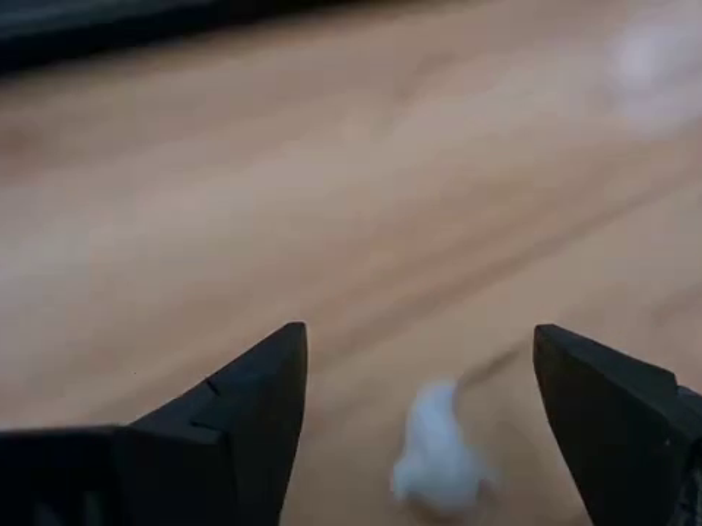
[request] So how far away from us is the spot at pixel (685, 161) in this picture?
[reply] About 176mm
[request] So how far away from us is the spot at pixel (609, 85) in this picture?
[reply] About 211mm
[request] So how far away from us is the spot at pixel (699, 132) in this picture?
[reply] About 188mm
